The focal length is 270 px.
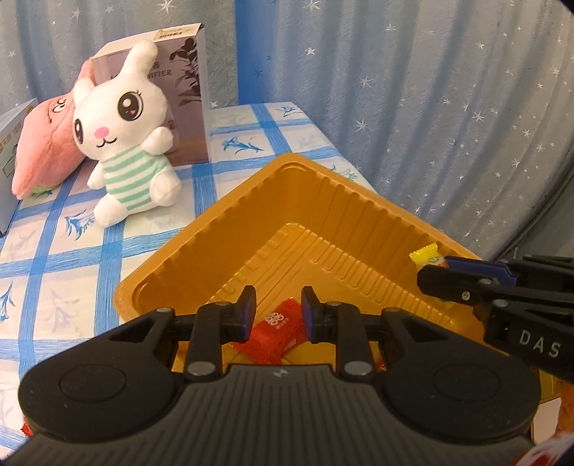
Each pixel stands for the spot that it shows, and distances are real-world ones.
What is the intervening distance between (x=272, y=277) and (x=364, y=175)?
51.3 cm

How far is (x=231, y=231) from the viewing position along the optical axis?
0.23 meters

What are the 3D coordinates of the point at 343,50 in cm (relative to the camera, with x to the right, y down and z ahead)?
(11.8, -33.4, 41.5)

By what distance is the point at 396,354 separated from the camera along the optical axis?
0.230 ft

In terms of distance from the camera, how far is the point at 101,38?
1.207 feet

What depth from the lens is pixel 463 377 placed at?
0.05 meters

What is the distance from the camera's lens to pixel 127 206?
26.4 centimetres

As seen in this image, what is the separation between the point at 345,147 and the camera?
615mm

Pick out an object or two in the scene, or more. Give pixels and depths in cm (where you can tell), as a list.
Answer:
- pink plush [46,143]
- starred blue curtain [430,125]: 57.1 cm
- white rabbit plush [125,143]: 22.9 cm
- upright purple-grey box [186,89]: 27.7 cm
- red candy packet [276,331]: 18.9 cm
- ribbed orange tray [323,190]: 25.5 cm

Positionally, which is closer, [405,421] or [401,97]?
[405,421]

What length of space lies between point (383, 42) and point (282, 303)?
0.52 m

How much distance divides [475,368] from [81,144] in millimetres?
350

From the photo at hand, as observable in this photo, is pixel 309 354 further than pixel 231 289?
No

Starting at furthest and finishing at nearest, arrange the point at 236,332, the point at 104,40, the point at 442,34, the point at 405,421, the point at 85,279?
the point at 104,40, the point at 442,34, the point at 85,279, the point at 236,332, the point at 405,421

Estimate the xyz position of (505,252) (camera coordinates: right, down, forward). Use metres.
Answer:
(0.991, 0.113, 0.865)

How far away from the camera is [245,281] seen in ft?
0.80

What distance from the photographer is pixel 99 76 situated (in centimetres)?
23.0

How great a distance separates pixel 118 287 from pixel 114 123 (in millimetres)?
161
